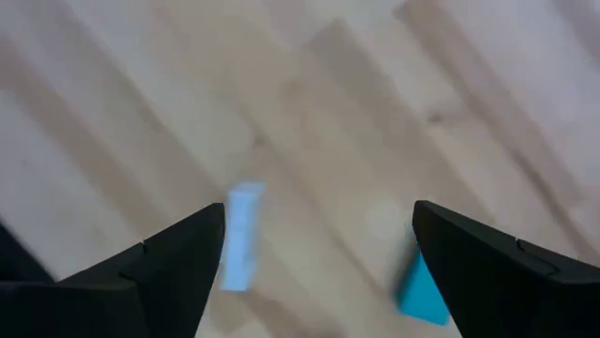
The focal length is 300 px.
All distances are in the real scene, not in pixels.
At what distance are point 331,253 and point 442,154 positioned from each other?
10.5cm

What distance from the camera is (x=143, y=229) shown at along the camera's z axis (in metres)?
0.224

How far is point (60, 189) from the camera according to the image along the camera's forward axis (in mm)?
221

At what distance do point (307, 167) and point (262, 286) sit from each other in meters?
0.096

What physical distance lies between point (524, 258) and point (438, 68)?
0.171 meters

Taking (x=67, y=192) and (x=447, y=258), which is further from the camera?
(x=67, y=192)

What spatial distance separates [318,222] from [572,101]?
0.631 feet

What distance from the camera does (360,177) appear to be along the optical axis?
21.5 cm

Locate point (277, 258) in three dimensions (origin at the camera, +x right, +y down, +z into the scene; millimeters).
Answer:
(-16, 66, 224)

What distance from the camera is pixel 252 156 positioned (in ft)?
0.704

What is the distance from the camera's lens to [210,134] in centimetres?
21.3

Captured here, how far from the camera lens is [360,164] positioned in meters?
0.214

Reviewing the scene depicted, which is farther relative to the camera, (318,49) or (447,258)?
(318,49)

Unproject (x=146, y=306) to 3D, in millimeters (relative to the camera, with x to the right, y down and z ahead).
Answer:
(-31, 28, 60)

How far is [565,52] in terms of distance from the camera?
20.2 cm

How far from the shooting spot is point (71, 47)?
20.8cm

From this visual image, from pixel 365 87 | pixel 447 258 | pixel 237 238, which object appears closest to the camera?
pixel 447 258

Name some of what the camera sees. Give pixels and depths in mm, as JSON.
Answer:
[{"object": "teal block", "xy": [423, 293], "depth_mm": 209}, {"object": "white stick", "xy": [242, 238], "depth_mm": 187}]
